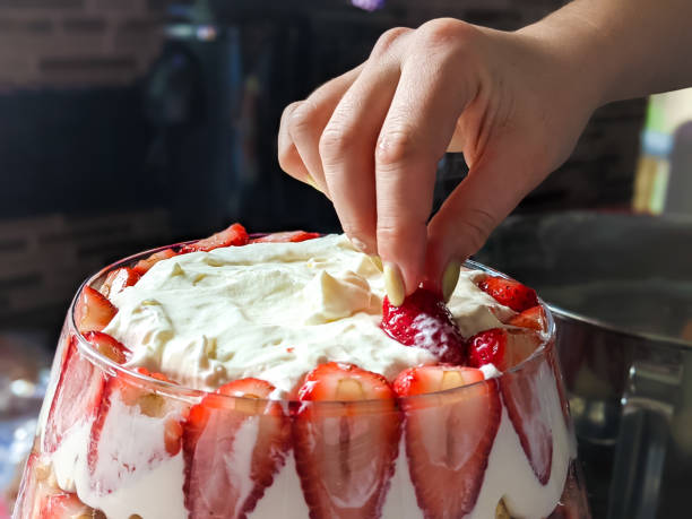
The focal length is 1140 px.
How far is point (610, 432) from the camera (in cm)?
50.6
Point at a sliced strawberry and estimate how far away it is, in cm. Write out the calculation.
Pixel: (532, 412)
Opposite edges: (525, 364), (543, 484)
Size in the image = √((543 - 525)² + (484 - 364)²) = 121 px
Physical size ≈ 4.1 cm
Depth = focal length × physical size / size in the image = 1140 × 4.1 / 121 = 38.6 cm
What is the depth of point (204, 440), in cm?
35.4
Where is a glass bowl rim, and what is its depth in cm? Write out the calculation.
Pixel: (200, 394)
Opposite edges: (65, 339), (543, 356)
Size in the image = √((543 - 65)² + (356 - 339)²) = 478 px
Physical size ≈ 15.7 cm
Depth = focal length × physical size / size in the image = 1140 × 15.7 / 478 = 37.4 cm
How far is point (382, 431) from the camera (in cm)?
35.2
